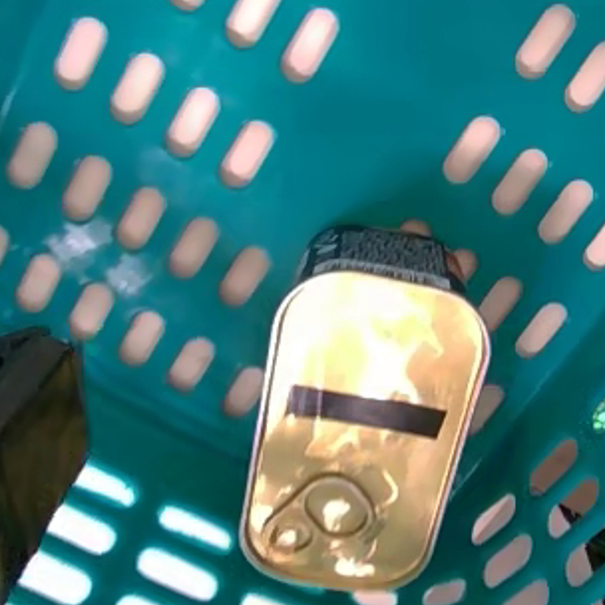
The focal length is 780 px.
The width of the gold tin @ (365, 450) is 2.2 in.
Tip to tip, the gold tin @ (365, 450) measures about 4.2 in.
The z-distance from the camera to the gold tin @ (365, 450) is 8.4 in.
